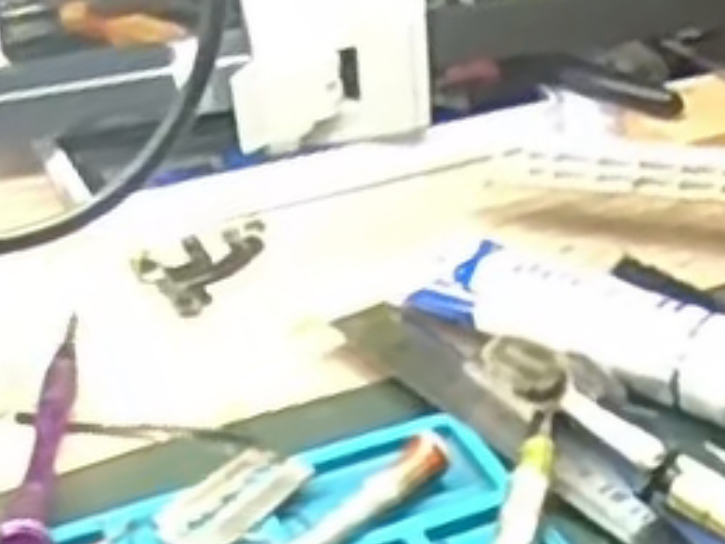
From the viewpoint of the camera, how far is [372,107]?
1.797 ft

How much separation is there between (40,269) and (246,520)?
0.451 feet

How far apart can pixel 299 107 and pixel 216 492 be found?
0.524 ft

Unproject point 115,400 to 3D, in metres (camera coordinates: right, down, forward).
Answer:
(-0.070, 0.037, 0.466)

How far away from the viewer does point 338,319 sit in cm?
49.2

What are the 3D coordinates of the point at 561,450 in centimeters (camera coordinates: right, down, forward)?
(5.5, 4.9, 44.5)

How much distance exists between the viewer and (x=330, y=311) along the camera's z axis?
49.6 cm

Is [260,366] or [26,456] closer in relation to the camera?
[26,456]

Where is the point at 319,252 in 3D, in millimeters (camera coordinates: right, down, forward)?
(-14, -6, 528)

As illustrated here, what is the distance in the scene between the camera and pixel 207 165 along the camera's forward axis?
56.0cm

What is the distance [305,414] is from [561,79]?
0.643 ft

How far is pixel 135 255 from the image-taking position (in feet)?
1.705

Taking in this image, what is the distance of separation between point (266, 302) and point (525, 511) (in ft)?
0.424

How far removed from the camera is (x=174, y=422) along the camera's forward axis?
460mm

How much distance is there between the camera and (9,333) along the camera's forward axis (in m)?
0.491

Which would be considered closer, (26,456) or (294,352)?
(26,456)

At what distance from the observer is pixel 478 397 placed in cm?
46.2

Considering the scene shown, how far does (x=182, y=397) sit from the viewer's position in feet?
1.534

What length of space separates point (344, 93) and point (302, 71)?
0.055 feet

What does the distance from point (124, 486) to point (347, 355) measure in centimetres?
8.3
